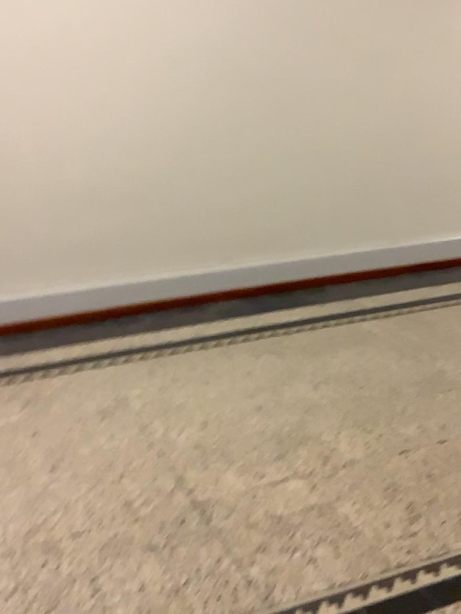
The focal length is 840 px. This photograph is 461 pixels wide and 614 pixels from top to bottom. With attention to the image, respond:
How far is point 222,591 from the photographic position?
245 centimetres

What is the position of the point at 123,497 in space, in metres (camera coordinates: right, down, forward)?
(-0.37, 0.65, 2.97)

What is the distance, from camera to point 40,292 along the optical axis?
4797mm

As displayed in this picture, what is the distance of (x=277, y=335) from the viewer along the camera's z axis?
4.56 metres

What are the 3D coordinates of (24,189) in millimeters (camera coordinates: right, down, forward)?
(-1123, -643, 4620)

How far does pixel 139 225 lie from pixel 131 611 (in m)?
2.87

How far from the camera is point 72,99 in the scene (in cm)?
458

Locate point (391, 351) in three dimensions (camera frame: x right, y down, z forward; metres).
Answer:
(0.82, 0.22, 4.24)

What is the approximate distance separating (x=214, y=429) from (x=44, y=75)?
2.23 metres

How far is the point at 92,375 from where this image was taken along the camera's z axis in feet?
13.5

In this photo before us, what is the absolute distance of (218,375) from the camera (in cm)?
404

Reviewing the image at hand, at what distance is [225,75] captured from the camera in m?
4.87

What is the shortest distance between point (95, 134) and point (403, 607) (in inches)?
126

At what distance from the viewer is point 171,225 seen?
16.4 ft

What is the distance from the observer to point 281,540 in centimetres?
267
